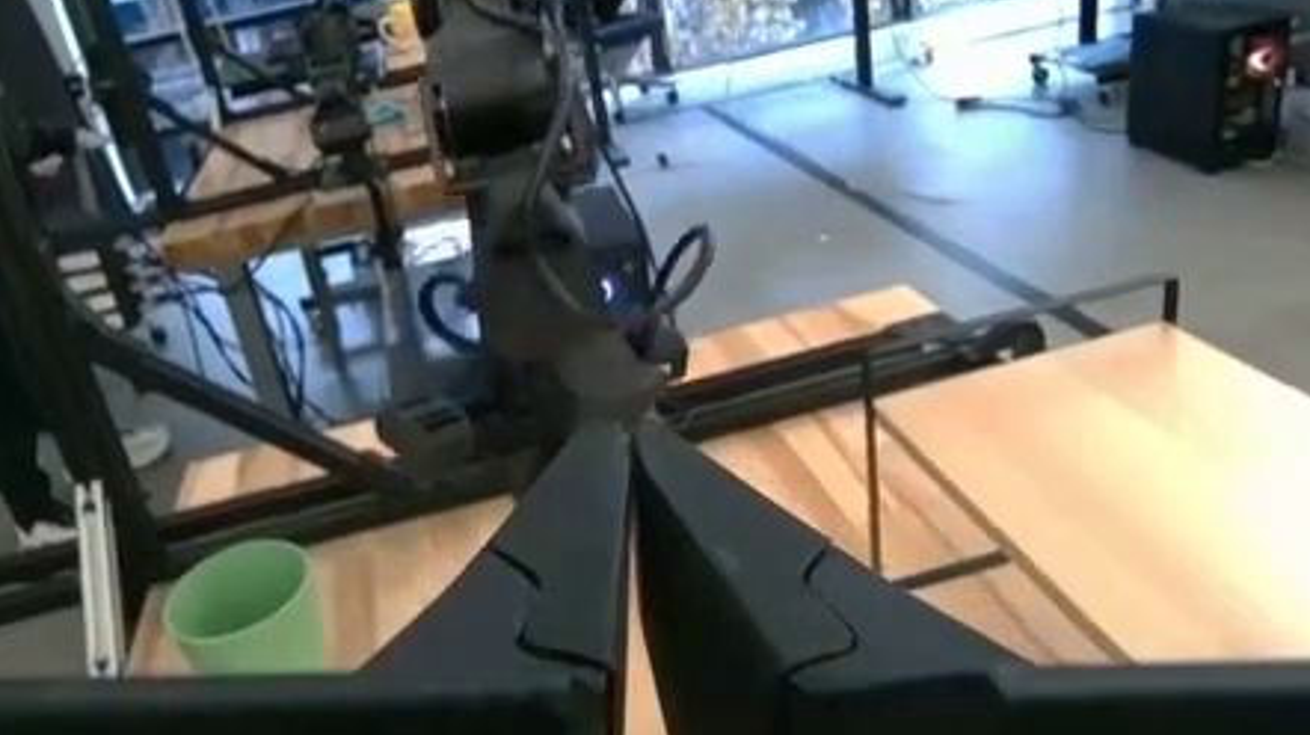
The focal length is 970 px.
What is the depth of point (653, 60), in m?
4.927
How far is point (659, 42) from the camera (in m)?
4.891
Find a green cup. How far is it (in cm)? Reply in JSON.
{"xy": [268, 644], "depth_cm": 53.7}
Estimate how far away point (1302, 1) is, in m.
3.225
